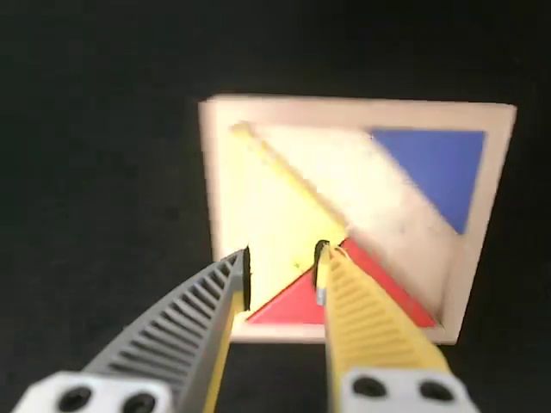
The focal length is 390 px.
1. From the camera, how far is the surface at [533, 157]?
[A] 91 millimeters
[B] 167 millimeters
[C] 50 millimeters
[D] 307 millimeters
B
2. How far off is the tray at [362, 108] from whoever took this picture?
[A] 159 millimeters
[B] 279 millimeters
A
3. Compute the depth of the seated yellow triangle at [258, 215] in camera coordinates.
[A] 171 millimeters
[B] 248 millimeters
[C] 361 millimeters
A
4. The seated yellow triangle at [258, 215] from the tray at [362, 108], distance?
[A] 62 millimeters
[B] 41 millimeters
A
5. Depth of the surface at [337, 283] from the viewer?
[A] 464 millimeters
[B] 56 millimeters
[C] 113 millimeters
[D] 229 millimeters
C
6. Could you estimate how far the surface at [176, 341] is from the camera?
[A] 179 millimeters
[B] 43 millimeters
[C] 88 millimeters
C
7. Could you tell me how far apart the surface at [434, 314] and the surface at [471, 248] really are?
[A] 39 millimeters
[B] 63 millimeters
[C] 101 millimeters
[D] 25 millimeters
A
